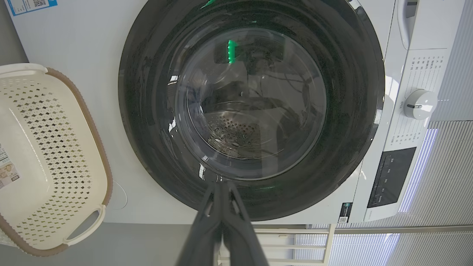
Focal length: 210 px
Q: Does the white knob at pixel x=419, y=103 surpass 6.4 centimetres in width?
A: Nope
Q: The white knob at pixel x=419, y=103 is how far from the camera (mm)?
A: The white knob at pixel x=419, y=103 sits about 360 millimetres away.
